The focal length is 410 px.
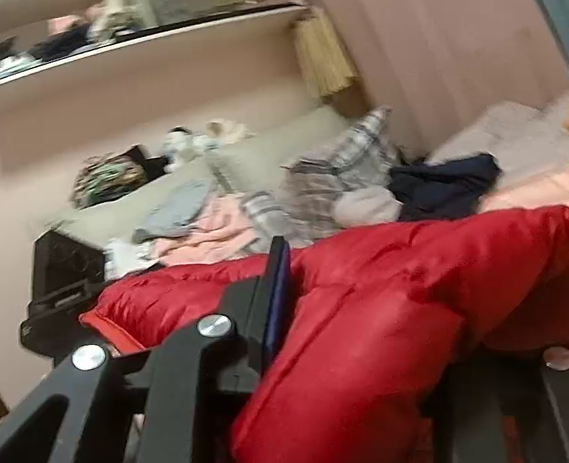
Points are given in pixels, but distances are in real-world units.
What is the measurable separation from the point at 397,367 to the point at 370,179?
1567 millimetres

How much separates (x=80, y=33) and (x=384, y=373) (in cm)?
182.6

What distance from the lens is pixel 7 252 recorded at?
141.9 centimetres

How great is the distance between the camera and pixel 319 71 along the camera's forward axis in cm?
195.2

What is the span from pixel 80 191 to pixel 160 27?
2.473 feet

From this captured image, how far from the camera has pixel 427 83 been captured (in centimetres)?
167.7

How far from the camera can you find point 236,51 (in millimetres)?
1924

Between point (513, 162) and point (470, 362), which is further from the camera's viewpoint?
point (513, 162)

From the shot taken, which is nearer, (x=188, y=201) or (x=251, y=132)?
(x=188, y=201)

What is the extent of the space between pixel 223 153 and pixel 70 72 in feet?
2.426

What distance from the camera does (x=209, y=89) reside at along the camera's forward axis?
1855mm

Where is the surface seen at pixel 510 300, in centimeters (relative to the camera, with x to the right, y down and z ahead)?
(4.7, 1.7, 7.8)

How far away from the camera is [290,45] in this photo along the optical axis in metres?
2.066

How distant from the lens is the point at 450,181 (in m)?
0.952

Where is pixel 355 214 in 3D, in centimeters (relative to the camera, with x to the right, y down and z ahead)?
(22.4, -5.3, 128.9)

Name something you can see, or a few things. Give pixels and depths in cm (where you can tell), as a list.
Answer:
- black case [65, 275]
- red jacket [421, 308]: 7.4 cm

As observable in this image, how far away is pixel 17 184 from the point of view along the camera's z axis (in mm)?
1453

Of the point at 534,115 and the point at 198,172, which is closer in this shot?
the point at 534,115
